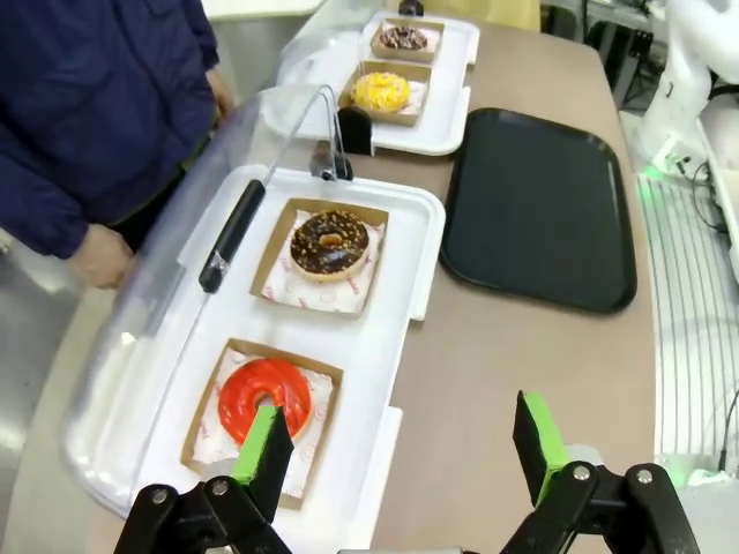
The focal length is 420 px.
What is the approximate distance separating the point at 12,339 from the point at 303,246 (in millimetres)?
1798

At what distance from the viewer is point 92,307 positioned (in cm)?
124.2

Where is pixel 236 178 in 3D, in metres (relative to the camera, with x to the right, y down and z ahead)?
(-0.119, -0.094, 0.353)

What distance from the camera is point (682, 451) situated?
0.470 meters

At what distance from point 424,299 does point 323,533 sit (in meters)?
0.263

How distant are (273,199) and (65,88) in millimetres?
327

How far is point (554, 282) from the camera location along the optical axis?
0.480 metres

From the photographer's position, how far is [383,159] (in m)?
0.596

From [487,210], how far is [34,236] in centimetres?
60.5

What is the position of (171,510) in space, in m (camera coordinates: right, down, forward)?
(-0.049, 0.057, 0.085)

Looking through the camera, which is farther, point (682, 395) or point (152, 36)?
point (682, 395)

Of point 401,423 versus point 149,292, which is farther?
point 401,423

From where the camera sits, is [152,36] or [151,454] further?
[152,36]

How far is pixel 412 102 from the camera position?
65.2 cm

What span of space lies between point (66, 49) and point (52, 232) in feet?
0.777

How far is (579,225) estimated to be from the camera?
0.523 m

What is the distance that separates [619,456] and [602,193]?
38.1 centimetres

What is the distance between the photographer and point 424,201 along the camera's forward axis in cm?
52.1

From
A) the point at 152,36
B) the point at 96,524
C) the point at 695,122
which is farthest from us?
the point at 695,122

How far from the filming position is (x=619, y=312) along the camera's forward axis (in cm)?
45.5

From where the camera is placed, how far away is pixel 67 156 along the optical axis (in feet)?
1.436

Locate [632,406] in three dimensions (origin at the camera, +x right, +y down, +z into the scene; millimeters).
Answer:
(297, 140, 395)

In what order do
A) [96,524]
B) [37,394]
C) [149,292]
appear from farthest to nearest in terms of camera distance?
[37,394]
[96,524]
[149,292]
